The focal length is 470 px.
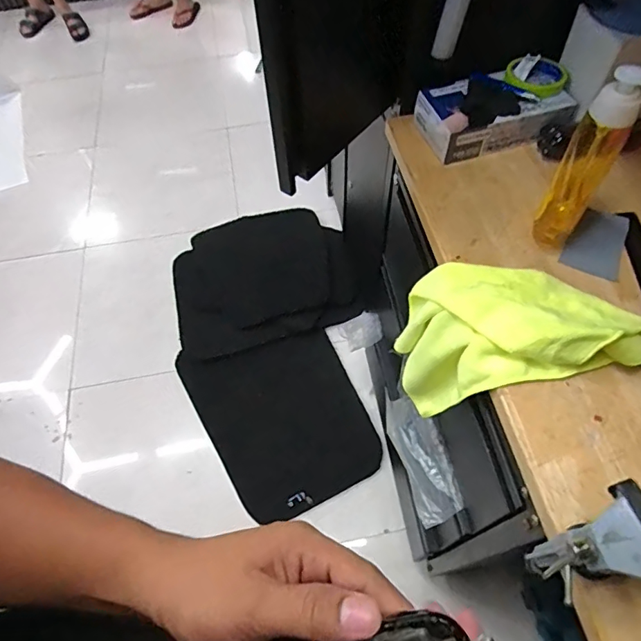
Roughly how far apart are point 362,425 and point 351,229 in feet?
2.001

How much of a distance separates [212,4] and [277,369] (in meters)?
1.876

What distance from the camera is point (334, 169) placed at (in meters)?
1.694

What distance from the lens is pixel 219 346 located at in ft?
4.861

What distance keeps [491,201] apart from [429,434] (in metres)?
0.404

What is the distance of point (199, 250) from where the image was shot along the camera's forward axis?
1.648 m

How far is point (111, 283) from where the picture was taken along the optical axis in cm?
165.3

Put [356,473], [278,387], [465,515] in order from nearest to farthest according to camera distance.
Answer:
1. [465,515]
2. [356,473]
3. [278,387]

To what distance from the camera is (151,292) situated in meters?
1.591

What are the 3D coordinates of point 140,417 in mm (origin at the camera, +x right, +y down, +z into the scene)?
(-569, 307, 1473)

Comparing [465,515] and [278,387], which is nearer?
[465,515]

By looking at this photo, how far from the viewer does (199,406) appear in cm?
146.5

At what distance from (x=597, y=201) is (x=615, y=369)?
0.969 ft

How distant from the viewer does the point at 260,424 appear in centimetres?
142.2

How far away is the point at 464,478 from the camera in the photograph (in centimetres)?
78.9

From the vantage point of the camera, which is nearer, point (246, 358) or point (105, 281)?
point (246, 358)

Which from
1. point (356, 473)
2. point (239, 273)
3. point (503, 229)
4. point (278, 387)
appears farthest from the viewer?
point (239, 273)

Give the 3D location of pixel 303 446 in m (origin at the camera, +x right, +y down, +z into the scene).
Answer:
(-0.050, 0.371, 1.378)

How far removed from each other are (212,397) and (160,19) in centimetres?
189.0

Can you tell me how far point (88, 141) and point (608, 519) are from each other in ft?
7.434

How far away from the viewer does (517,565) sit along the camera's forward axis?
1015 mm

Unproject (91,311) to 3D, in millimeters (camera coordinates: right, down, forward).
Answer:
(-788, -32, 1606)
